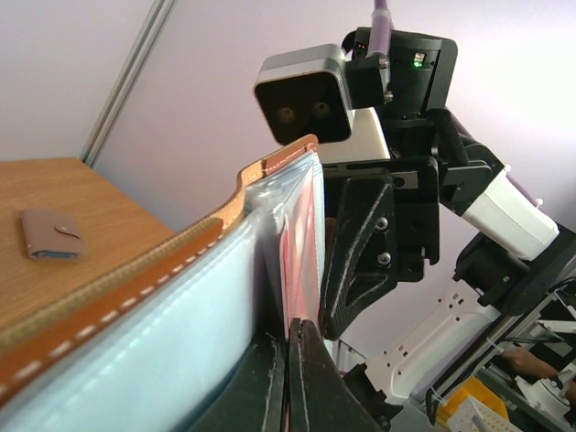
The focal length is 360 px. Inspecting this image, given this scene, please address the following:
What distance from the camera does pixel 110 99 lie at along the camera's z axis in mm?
827

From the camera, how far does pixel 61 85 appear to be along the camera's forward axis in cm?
69.2

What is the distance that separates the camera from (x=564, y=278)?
1.422 ft

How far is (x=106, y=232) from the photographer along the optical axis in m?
0.689

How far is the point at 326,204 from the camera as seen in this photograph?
0.637 ft

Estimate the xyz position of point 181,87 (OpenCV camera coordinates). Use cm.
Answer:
(-24.2, -29.3, 80.9)

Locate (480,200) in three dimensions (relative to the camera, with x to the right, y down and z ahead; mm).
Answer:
(175, -14, 325)

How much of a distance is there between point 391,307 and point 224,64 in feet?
2.184

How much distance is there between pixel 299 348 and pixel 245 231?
2.8 centimetres

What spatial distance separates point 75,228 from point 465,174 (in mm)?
609

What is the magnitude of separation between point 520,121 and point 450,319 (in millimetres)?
454

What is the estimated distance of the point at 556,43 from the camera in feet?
2.140

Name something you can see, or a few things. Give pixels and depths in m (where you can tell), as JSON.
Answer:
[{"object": "red card", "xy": [303, 223]}, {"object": "small brown snap-tab wallet", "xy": [49, 235], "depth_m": 0.565}]

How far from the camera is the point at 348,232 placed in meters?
0.162

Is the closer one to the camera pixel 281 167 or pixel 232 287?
pixel 232 287

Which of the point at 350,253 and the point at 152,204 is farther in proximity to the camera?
the point at 152,204

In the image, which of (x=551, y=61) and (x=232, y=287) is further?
(x=551, y=61)

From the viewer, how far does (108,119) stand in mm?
844
